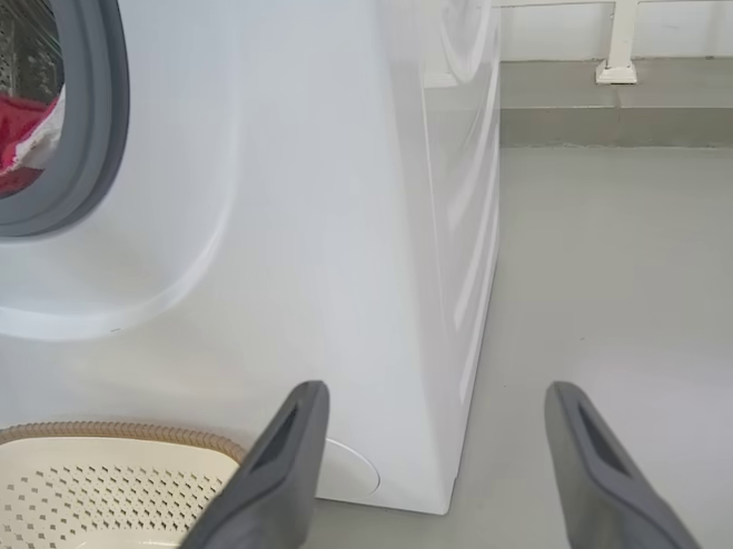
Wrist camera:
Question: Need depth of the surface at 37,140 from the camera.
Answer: 359 mm

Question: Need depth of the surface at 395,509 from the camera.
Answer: 445 mm

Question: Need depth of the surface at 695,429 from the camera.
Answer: 476 mm

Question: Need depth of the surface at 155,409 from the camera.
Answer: 436 mm

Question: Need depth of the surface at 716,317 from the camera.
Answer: 576 mm

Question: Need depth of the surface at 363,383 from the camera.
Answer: 344 mm

